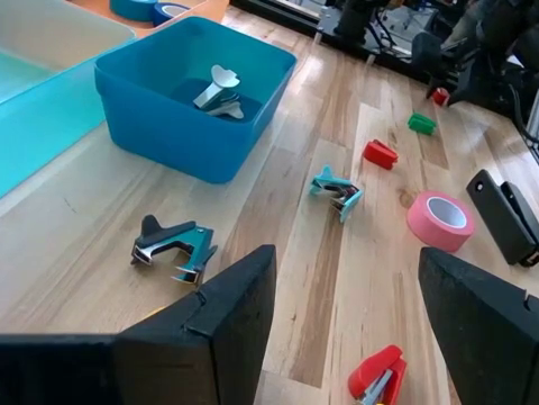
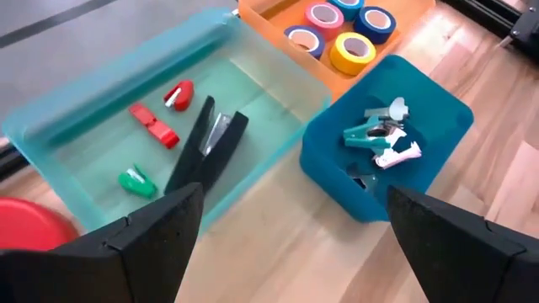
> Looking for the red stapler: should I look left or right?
Left
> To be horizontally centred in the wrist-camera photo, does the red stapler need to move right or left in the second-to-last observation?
Left
